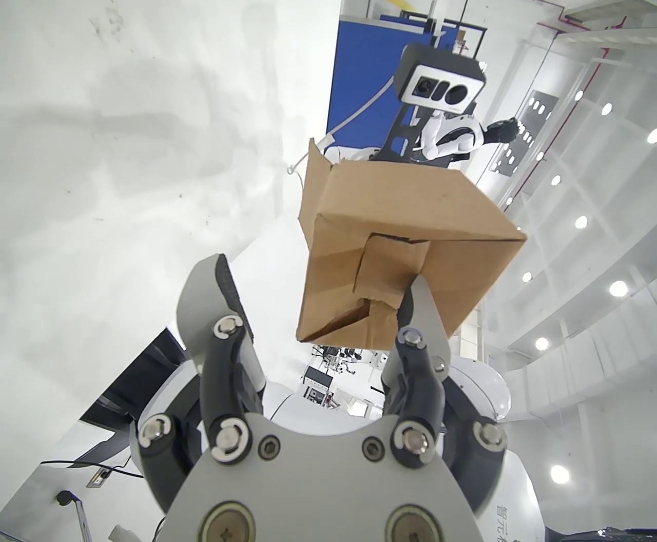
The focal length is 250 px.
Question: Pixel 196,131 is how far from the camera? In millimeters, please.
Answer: approximately 244 mm

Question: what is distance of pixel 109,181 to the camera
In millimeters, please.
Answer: approximately 188 mm

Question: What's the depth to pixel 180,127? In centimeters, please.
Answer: approximately 22.6 cm

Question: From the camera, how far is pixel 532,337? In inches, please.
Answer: approximately 192.4 in

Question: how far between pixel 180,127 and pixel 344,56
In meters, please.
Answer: approximately 0.865 m

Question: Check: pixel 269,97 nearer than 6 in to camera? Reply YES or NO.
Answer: NO

